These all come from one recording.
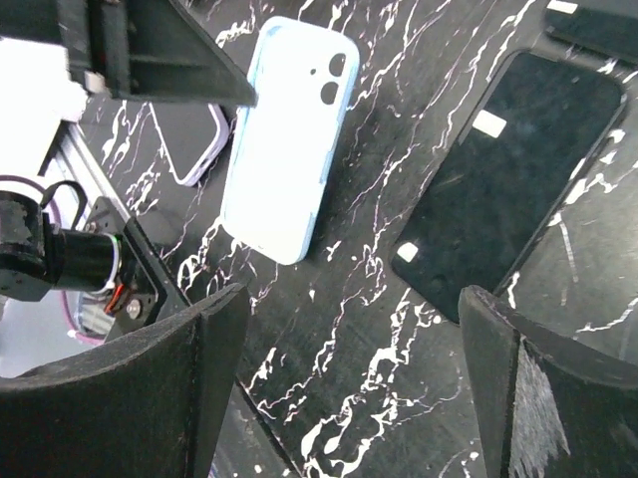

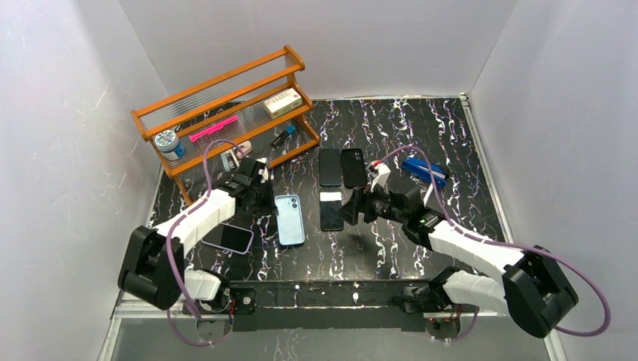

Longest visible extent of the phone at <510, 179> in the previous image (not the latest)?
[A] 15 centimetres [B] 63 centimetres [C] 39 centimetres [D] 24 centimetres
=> A
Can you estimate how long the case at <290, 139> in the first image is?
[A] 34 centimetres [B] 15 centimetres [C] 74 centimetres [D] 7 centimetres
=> B
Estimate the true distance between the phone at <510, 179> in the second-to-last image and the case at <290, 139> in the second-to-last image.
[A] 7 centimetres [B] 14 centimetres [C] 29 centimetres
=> B
